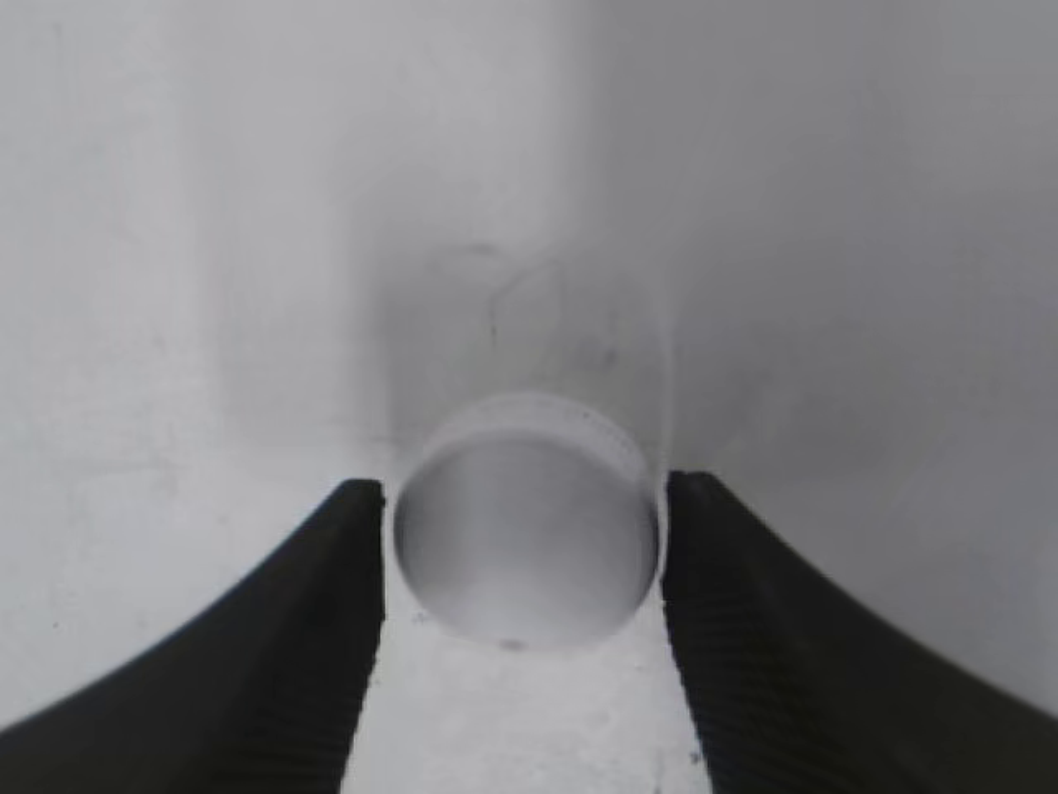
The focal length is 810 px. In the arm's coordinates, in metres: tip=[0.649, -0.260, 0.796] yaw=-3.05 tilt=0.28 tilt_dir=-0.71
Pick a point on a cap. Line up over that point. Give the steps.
Cap: at (526, 533)
Going straight down, the gripper lands at: (525, 537)
Gap right in the image ≈ 0.001 m
Gap up in the image ≈ 0.004 m
Image right, in the arm's axes = (cos(yaw), sin(yaw)) = (cos(-3.05), sin(-3.05)) = (-0.996, -0.091)
Image up, in the arm's axes = (-sin(yaw), cos(yaw)) = (0.091, -0.996)
Move = gap right · image right + gap up · image up = 0.001 · (-0.996, -0.091) + 0.004 · (0.091, -0.996) = (-0.001, -0.004) m
Target = tip + move = (0.649, -0.260) + (-0.001, -0.004) = (0.648, -0.264) m
Distance to move = √((-0.001)² + (-0.004)²) = 0.004 m
Lined up before the move (within 0.02 m)? 0.004 < 0.02, so yes
